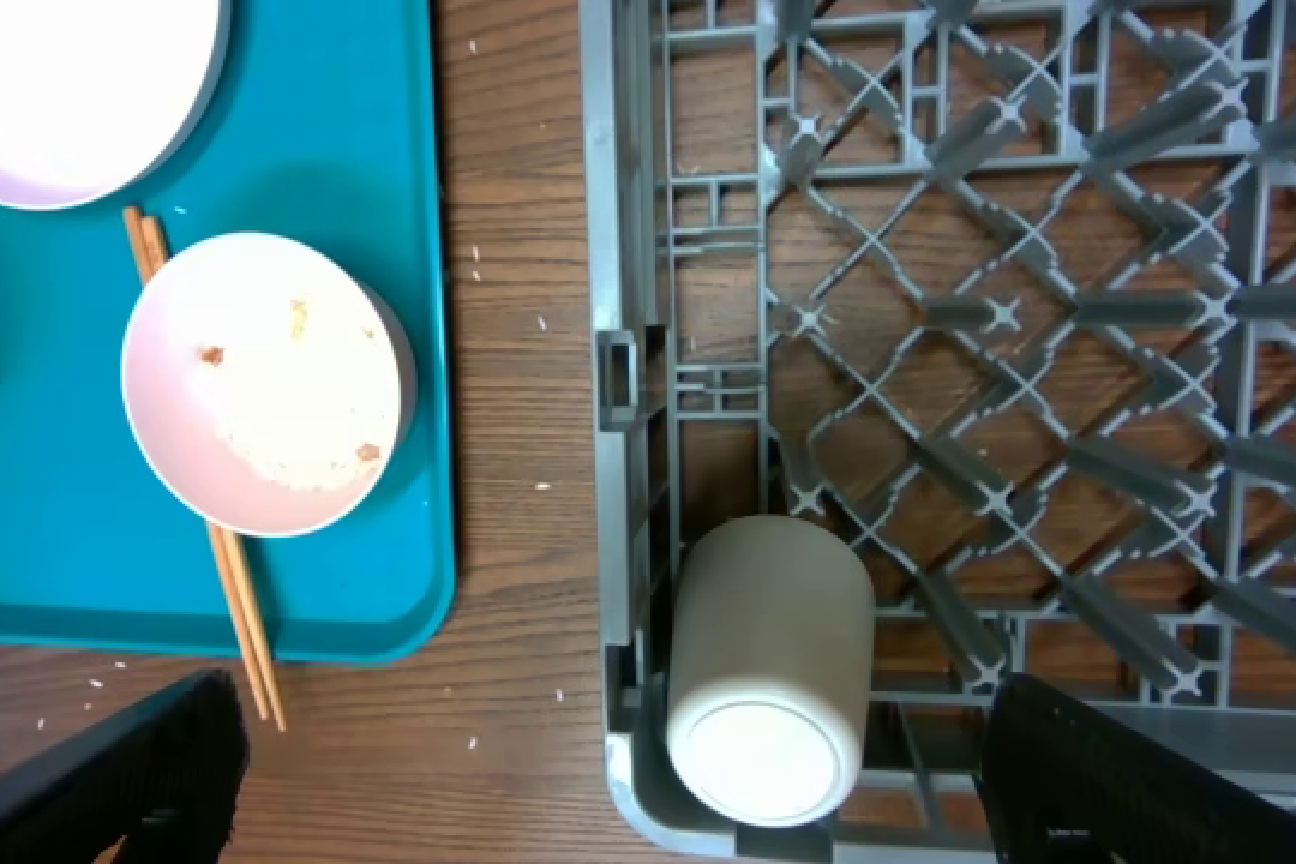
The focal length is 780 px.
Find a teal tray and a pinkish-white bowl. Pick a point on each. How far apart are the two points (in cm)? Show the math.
Teal tray: pixel (44, 541), depth ≈ 39.2 cm
Pinkish-white bowl: pixel (219, 284), depth ≈ 31.8 cm
Difference across the image ≈ 17.2 cm
Depth difference = 39.2 - 31.8 = 7.4 cm
Straight-line distance = sqrt(difference across the image^2 + depth difference^2) = sqrt(17.2^2 + 7.4^2) = 18.7 cm
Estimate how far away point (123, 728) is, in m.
0.075
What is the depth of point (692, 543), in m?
0.323
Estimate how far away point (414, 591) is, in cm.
35.7
